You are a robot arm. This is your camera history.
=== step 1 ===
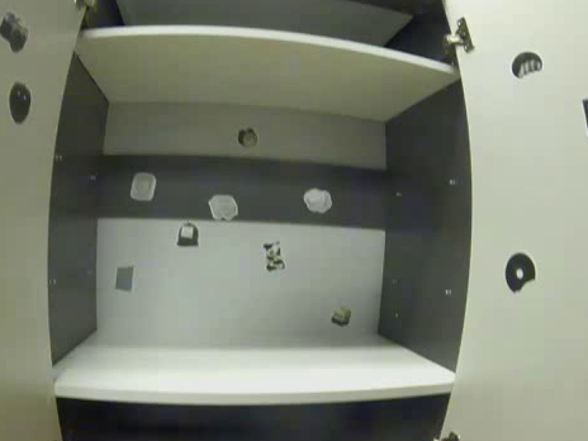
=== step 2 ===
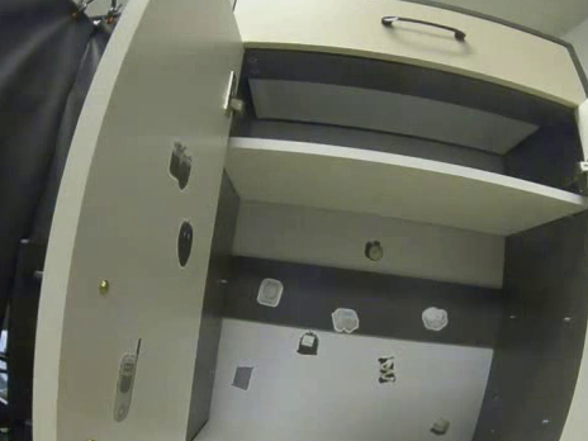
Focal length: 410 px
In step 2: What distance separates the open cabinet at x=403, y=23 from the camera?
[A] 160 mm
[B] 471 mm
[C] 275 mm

B

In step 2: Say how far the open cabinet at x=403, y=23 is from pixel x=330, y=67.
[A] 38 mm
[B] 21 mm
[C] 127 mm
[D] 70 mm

C

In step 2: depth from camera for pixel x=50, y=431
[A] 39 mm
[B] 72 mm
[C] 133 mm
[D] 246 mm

C

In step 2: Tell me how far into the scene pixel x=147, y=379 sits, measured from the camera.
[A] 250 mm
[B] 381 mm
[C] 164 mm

A

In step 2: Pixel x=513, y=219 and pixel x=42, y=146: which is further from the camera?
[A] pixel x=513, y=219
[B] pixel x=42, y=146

B

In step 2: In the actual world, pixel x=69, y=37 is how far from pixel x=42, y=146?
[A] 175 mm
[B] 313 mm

B

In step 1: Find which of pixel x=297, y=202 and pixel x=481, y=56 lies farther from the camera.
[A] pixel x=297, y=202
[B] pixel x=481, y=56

A

